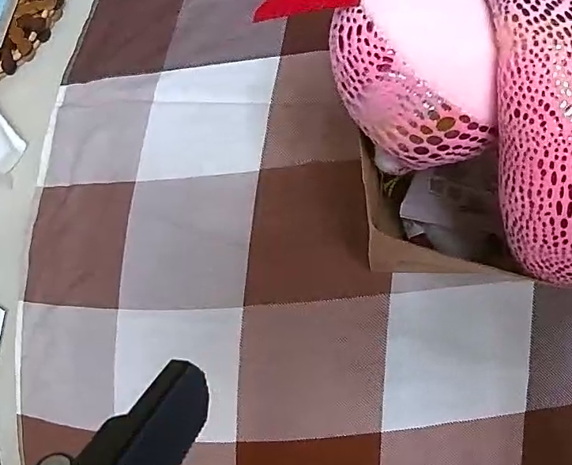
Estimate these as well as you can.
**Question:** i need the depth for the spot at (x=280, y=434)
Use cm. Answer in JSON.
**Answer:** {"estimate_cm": 34.0}

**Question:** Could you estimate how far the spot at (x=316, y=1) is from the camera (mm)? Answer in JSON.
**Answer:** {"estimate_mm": 148}

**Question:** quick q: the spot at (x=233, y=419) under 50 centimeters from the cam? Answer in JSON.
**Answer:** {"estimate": true}

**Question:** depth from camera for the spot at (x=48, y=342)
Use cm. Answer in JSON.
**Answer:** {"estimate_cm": 38.6}

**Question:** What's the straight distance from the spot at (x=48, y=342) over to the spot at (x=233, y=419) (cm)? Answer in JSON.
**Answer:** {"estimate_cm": 18.0}

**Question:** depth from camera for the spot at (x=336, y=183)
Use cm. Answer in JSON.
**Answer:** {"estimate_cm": 36.4}

